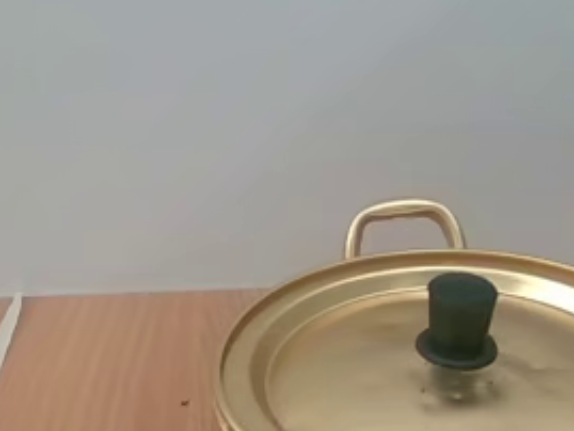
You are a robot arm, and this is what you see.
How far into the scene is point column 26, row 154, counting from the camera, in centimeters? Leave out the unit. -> 47.0
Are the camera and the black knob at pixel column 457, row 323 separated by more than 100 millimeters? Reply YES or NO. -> YES
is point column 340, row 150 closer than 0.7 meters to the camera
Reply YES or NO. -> YES
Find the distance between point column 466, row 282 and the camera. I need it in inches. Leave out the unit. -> 10.8
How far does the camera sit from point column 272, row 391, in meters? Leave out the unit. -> 0.277
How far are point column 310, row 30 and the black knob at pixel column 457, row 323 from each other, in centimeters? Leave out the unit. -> 22.3
